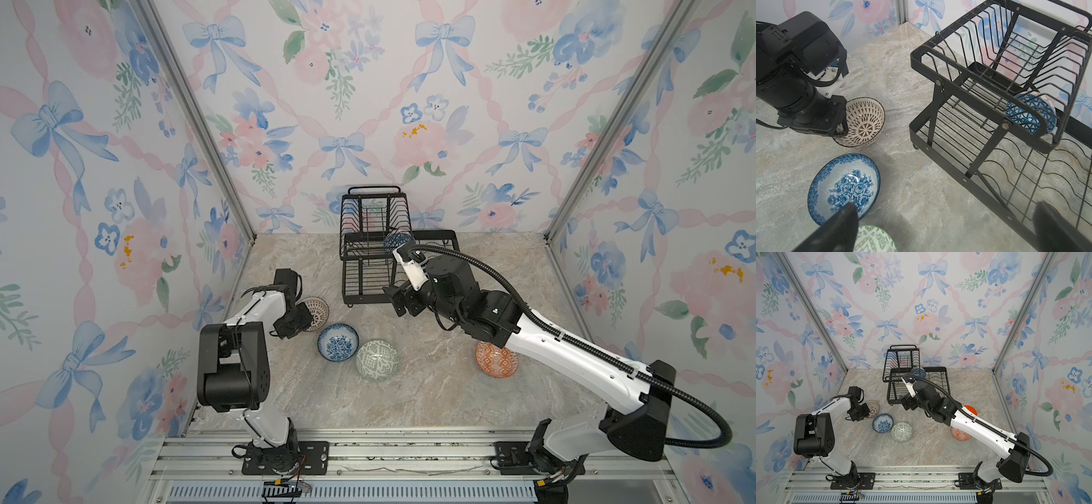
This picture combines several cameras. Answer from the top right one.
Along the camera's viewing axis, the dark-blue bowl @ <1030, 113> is 0.184 m out.
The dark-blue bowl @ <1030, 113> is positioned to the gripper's right.
